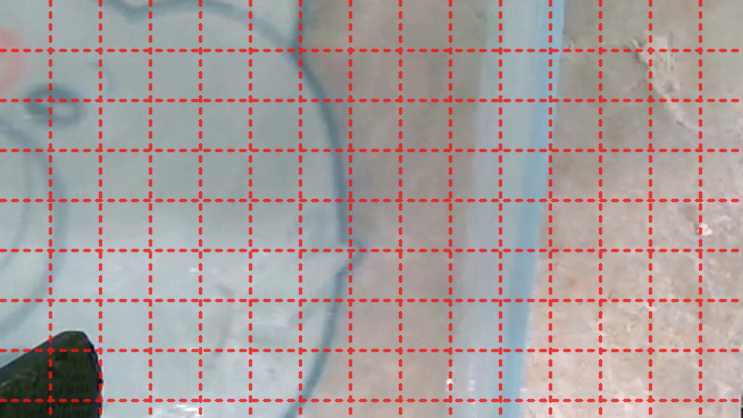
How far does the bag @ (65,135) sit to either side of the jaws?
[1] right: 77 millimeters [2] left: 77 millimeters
[2]
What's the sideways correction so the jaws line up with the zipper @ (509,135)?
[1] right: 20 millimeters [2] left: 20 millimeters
[1]
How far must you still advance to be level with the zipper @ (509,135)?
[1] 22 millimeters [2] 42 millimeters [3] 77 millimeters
[3]
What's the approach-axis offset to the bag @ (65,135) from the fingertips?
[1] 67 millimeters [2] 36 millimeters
[1]
